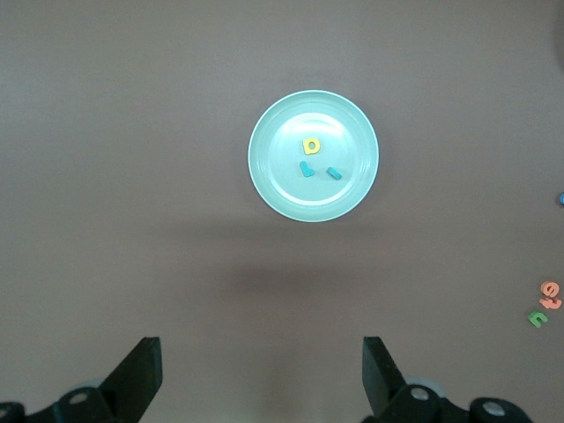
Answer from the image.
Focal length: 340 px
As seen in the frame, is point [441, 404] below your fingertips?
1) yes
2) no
1) yes
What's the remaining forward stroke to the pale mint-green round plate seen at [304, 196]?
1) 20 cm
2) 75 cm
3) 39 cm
3) 39 cm
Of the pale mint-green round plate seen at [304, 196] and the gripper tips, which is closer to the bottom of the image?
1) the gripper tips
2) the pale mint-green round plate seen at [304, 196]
1) the gripper tips
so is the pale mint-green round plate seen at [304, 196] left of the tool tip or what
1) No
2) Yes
1) No
